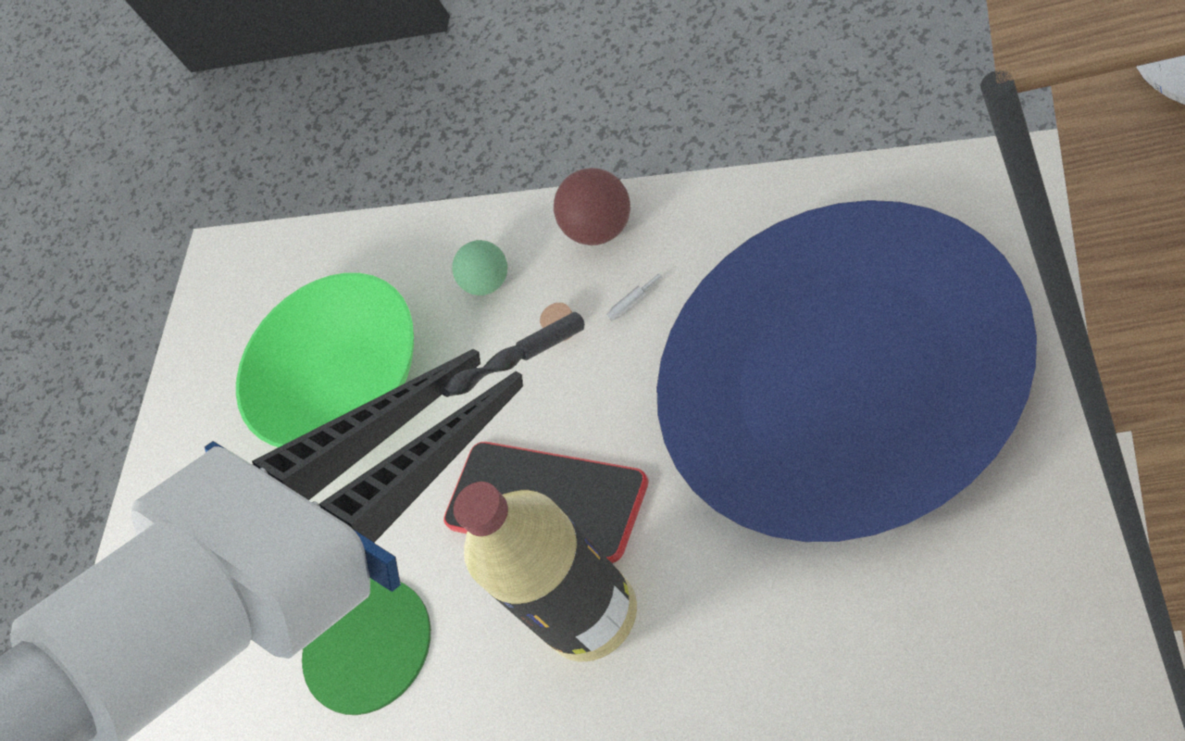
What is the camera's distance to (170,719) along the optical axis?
1234 millimetres

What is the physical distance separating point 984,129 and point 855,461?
3.765 ft

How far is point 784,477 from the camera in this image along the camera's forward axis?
44.44 inches

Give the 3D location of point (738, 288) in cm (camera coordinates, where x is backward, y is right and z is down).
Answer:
(-120.8, 10.4, -5.9)

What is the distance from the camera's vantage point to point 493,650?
1.158 m

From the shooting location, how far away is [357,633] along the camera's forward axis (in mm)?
1203

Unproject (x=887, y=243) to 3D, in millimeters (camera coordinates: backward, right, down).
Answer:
(-1181, 206, -89)

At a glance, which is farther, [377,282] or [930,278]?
[377,282]

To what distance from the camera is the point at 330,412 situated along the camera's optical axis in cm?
131.3

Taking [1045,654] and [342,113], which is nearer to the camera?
[1045,654]

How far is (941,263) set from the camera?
1156 millimetres

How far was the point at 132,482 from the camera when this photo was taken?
1.363m

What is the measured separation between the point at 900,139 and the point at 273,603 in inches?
65.39

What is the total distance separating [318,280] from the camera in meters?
1.332

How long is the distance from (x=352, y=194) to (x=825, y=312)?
146.7 cm

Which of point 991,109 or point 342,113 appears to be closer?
point 991,109

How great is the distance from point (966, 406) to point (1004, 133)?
65.6cm
